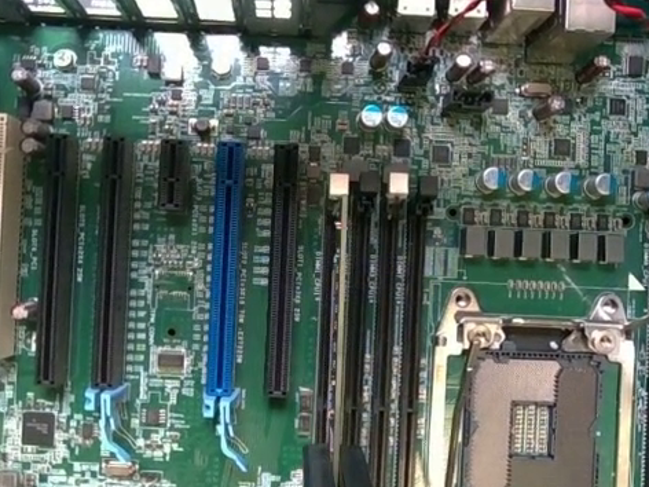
(1) what is distance of the ram @ x=337, y=322 to the camera
In mm, please. Just the number.
Solution: 199
(2) Find the depth of the point at x=290, y=29. In mm, please. Just the number.
Solution: 201
(3) What distance separates the point at x=315, y=370 from the camera? In mm, please. Just the number.
Solution: 200
(4) is the bare CPU socket @ x=534, y=406 closer than 91mm to the camera
(Y/N)
Solution: N
(5) Range to the point at x=572, y=295? In mm, please. Just the number.
Solution: 209
